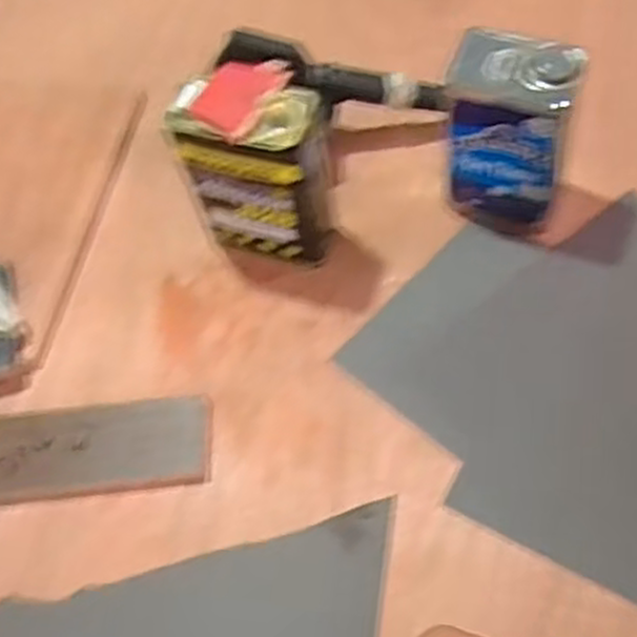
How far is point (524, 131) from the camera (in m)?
1.033
